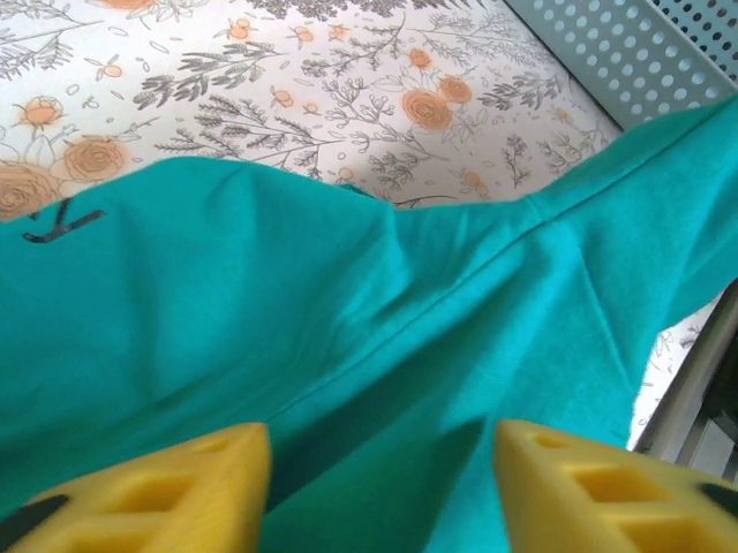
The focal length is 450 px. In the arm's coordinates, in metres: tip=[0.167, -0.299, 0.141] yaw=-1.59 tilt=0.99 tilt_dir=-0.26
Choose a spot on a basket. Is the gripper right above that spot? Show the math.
Basket: at (646, 46)
Where the gripper would land: (381, 441)
Error right in the image: about 0.250 m
Error up in the image: about 0.318 m
Image right, in the arm's axes = (cos(yaw), sin(yaw)) = (cos(-1.59), sin(-1.59)) = (-0.019, -1.000)
Image up, in the arm's axes = (-sin(yaw), cos(yaw)) = (1.000, -0.019)
Move = error right * image right + error up * image up = 0.250 * (-0.019, -1.000) + 0.318 * (1.000, -0.019) = (0.313, -0.256) m
New position = tip + move = (0.167, -0.299) + (0.313, -0.256) = (0.480, -0.555) m
Length of the move = sqrt(0.313^2 + (-0.256)^2) = 0.404 m
Lined up (within 0.02 m)? 0.404 >= 0.02, so no
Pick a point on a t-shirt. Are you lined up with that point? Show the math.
T-shirt: at (346, 346)
Where the gripper would land: (381, 441)
Error right in the image: about -0.006 m
Error up in the image: about 0.023 m
Image right, in the arm's axes = (cos(yaw), sin(yaw)) = (cos(-1.59), sin(-1.59)) = (-0.019, -1.000)
Image up, in the arm's axes = (-sin(yaw), cos(yaw)) = (1.000, -0.019)
Move = error right * image right + error up * image up = -0.006 * (-0.019, -1.000) + 0.023 * (1.000, -0.019) = (0.023, 0.006) m
New position = tip + move = (0.167, -0.299) + (0.023, 0.006) = (0.190, -0.293) m
Length of the move = sqrt(0.023^2 + 0.006^2) = 0.024 m
Lined up (within 0.02 m)? 0.024 >= 0.02, so no
